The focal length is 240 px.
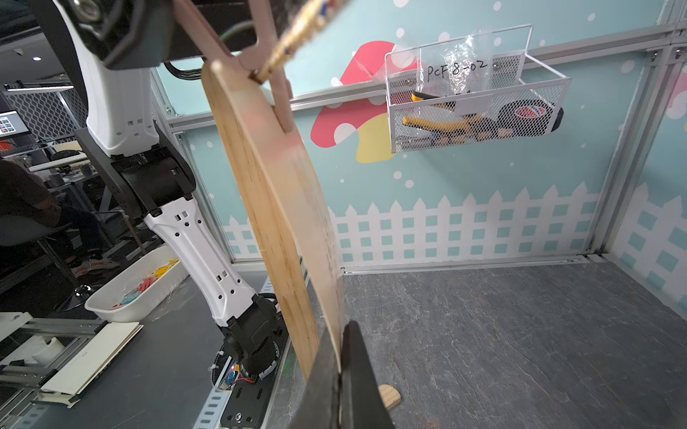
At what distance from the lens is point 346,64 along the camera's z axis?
503mm

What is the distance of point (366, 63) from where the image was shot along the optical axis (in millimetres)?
499

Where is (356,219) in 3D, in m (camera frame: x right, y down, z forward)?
(0.052, 0.030, 0.667)

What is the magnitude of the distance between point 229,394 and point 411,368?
0.33 meters

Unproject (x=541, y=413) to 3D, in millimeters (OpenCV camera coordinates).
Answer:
(292, 275, 343)

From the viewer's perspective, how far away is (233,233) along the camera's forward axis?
746 millimetres

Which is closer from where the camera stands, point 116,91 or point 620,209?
point 116,91

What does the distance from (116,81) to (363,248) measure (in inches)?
23.62

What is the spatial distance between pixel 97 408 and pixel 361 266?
2.028 feet

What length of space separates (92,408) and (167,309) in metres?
0.21

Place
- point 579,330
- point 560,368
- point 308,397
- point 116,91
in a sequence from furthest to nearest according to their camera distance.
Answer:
point 579,330 > point 560,368 > point 116,91 > point 308,397

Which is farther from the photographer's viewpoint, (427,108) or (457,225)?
(457,225)

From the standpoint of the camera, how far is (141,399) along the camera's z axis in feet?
1.48

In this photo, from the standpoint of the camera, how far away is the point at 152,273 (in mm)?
748

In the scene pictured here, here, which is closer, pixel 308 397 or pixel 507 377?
pixel 308 397

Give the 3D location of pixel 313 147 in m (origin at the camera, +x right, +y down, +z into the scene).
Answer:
(-0.059, -0.140, 0.593)

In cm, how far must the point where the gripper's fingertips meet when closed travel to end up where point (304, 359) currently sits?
20.0

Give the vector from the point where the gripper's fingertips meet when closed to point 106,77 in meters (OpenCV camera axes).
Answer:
(-0.229, -0.170, 0.141)

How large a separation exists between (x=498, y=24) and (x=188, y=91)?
67.3 cm

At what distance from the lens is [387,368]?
426mm

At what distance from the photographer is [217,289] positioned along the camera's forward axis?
36.7 centimetres

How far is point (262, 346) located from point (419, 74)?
1.791ft

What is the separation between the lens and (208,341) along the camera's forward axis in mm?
536

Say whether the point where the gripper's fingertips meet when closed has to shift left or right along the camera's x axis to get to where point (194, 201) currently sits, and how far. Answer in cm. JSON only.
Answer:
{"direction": "left", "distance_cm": 22.0}

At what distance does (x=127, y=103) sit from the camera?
0.865 feet

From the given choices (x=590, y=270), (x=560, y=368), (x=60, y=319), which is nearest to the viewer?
(x=560, y=368)

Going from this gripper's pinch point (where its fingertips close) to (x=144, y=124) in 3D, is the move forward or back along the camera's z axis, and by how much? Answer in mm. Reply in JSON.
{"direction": "forward", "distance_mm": 196}
